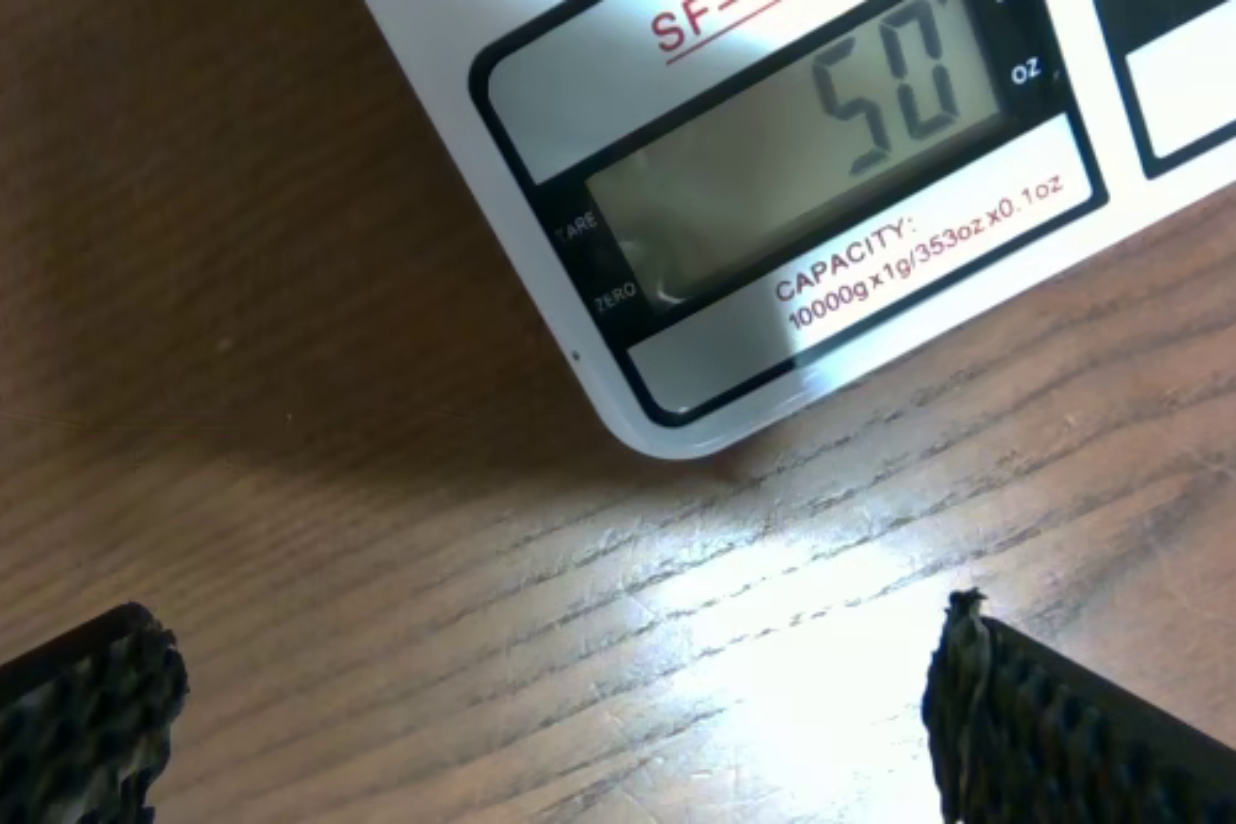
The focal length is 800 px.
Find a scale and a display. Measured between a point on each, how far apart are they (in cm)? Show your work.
Scale: pixel (798, 136), depth ≈ 10.2 cm
Display: pixel (881, 104), depth ≈ 10.2 cm
Offset in the image plane ≈ 1.1 cm
Depth offset = 10.2 - 10.2 = 0.0 cm
Total distance = √(offset in the image plane² + depth offset²) = √(1.1² + 0.0²) = 1.1 cm
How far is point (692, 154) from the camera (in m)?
0.10
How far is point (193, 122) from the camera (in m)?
0.12
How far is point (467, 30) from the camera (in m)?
0.10
